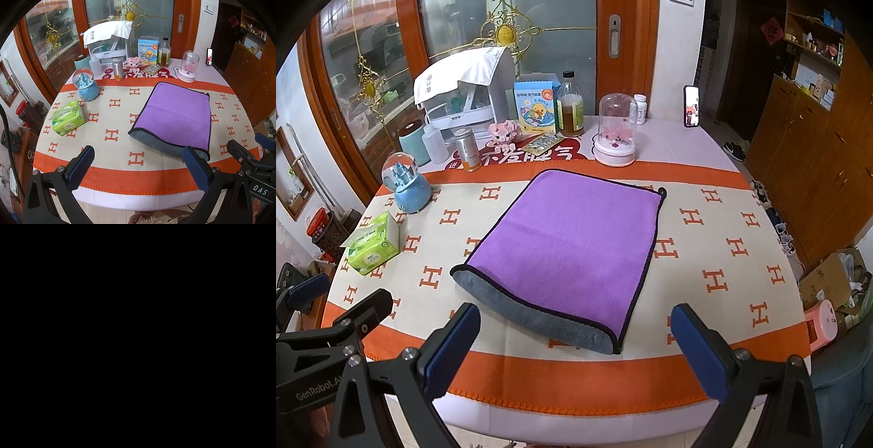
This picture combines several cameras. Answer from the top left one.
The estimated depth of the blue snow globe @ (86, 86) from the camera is 410 mm.
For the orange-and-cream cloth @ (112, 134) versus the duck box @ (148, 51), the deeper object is the duck box.
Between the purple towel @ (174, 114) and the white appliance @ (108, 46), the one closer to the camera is the purple towel.
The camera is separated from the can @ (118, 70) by 491 mm.
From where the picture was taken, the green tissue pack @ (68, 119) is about 334 mm away.
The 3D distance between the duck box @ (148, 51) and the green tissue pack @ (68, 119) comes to 570 mm.
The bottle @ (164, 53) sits 536 mm from the camera.
